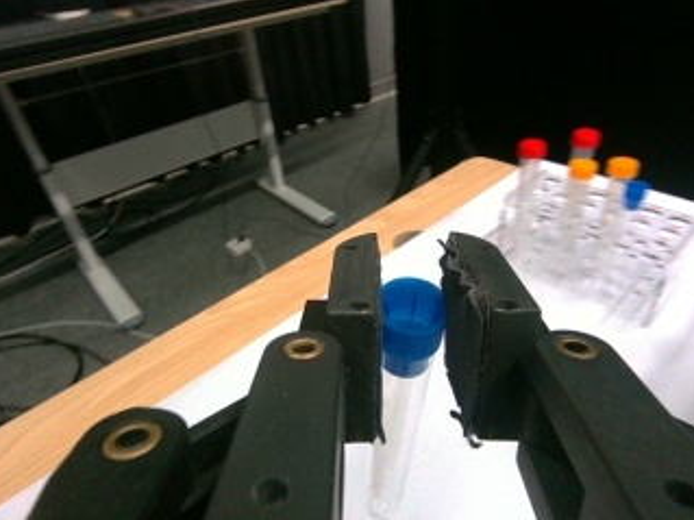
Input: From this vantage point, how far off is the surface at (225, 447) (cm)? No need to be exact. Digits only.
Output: 7
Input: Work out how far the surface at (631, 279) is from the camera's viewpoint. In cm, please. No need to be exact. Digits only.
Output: 39
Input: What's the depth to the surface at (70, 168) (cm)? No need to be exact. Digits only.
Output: 151
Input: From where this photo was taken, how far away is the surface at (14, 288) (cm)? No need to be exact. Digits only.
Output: 163
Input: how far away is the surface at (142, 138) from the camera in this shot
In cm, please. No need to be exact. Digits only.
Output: 160
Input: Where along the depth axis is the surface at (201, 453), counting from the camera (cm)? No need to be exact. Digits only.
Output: 7
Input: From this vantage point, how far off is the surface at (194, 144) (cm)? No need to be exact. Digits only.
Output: 173
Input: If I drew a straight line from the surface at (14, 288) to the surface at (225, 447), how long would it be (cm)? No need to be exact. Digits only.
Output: 192
